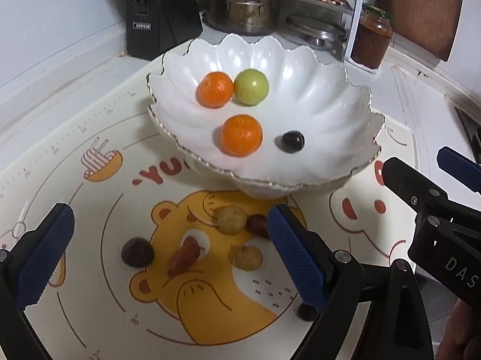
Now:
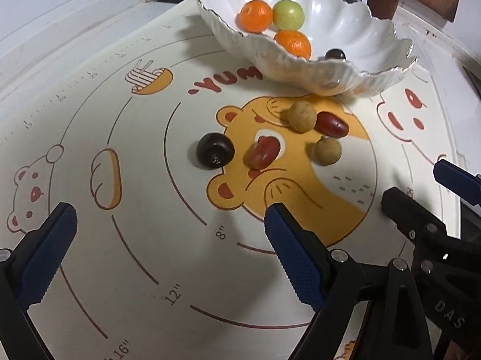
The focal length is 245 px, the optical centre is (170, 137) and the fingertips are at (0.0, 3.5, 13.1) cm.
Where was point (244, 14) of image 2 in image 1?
[203, 88]
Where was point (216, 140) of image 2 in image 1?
[138, 246]
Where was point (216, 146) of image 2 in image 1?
[138, 251]
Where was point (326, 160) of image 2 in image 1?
[244, 268]
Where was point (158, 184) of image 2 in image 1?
[92, 272]
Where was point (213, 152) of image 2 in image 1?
[135, 256]
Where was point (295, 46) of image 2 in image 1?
[243, 136]
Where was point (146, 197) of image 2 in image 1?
[83, 282]
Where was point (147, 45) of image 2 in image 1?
[107, 119]
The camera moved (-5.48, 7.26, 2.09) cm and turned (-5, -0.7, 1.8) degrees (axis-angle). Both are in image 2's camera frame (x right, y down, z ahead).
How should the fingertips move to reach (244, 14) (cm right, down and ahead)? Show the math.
Match in image 1: (203, 88)
Lens distortion: too large to triangulate
Estimated depth ≈ 28.4 cm
Right of the camera ≈ 9.8 cm
Down from the camera ≈ -16.2 cm
Offset = (right, down, depth) - fingertips = (9.8, -16.2, 28.4) - (0.0, 3.5, 13.1) = (9.8, -19.7, 15.3) cm
If I closed now, would that point be between the fingertips? no
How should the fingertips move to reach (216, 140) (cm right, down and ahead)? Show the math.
Match in image 1: (138, 246)
Lens distortion: too large to triangulate
Estimated depth ≈ 17.0 cm
Right of the camera = (x - centre x) × depth / focal length = (216 - 170) × 17.0 / 245 = 3.2 cm
Down from the camera = (y - centre y) × depth / focal length = (140 - 137) × 17.0 / 245 = 0.2 cm
Offset = (right, down, depth) - fingertips = (3.2, 0.2, 17.0) - (0.0, 3.5, 13.1) = (3.2, -3.3, 3.9) cm
If I closed now, would that point be between the fingertips? no
